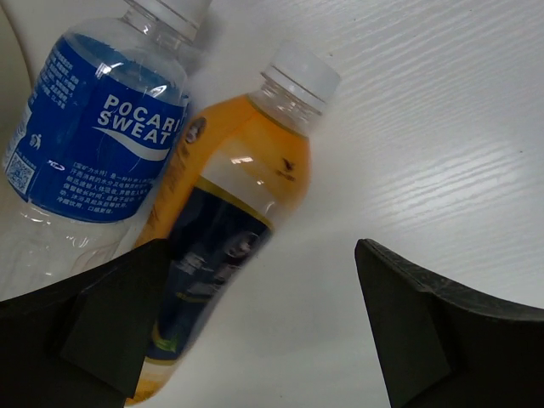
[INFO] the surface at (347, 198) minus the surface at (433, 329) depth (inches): 4.5
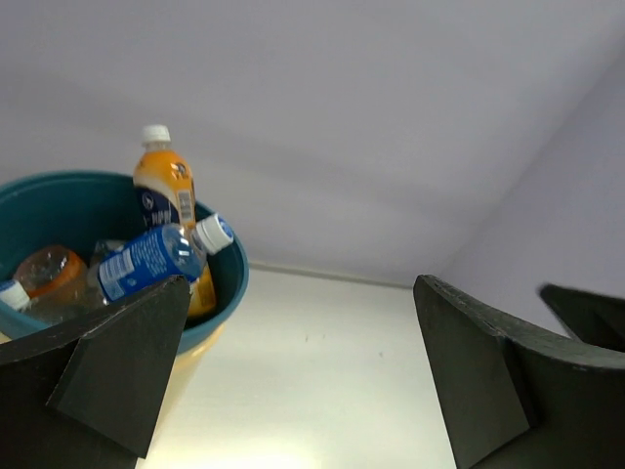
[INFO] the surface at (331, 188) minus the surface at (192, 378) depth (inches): 9.8
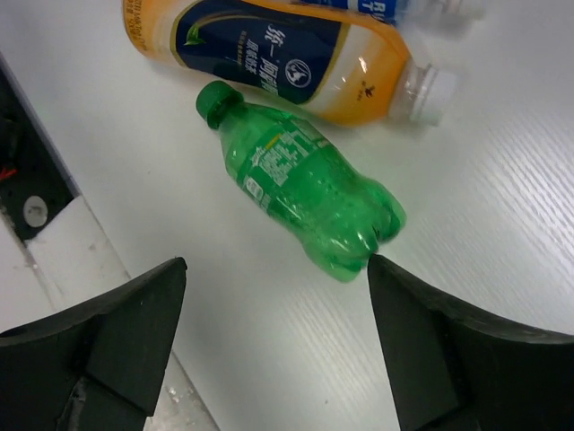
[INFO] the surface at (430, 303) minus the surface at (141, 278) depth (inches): -1.0
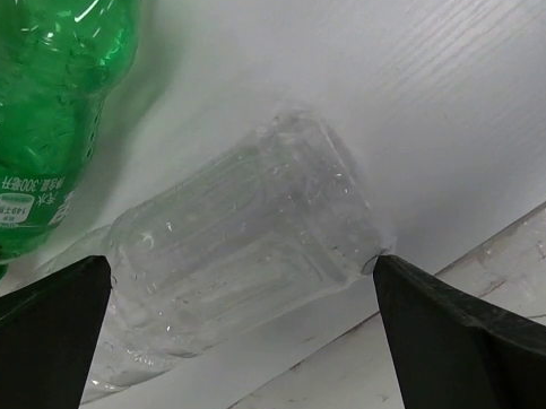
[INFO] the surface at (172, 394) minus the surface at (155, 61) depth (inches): 3.9
